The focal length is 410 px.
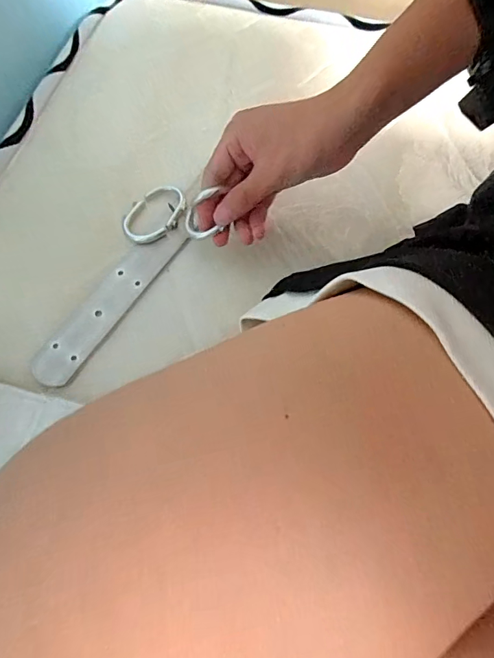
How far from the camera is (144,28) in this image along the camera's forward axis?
17.90 inches

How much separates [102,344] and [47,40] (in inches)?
22.61

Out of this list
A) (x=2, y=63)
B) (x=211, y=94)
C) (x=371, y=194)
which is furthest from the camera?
(x=2, y=63)

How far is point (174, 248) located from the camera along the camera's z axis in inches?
13.41

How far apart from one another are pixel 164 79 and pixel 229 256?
22.6 centimetres

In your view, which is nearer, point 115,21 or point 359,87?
point 359,87

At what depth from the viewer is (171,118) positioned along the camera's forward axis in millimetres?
412

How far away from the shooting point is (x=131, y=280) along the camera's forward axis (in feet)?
1.07

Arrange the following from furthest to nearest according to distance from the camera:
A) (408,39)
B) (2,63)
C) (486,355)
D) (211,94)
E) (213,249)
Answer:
(2,63) > (211,94) > (213,249) > (408,39) > (486,355)

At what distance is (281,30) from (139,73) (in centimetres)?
17.3

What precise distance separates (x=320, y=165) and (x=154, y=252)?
149 mm

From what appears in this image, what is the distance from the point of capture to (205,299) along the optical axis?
33.5 cm

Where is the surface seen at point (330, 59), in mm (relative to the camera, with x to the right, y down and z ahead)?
(91, -293, 440)

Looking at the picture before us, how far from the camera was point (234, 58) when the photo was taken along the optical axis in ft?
1.45

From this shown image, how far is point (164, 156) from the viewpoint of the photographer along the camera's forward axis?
405 millimetres

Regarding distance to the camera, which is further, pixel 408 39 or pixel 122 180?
pixel 122 180

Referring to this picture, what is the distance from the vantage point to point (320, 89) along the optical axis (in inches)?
17.28

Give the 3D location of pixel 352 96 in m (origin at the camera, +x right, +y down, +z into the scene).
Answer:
(0.072, -0.158, 0.276)

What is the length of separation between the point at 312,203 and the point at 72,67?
28.7 centimetres

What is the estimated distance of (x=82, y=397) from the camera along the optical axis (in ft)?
0.93

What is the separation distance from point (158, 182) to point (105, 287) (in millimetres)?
144

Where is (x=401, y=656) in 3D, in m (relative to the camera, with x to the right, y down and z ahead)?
(0.042, 0.088, 0.109)

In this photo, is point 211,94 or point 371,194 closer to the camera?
point 371,194
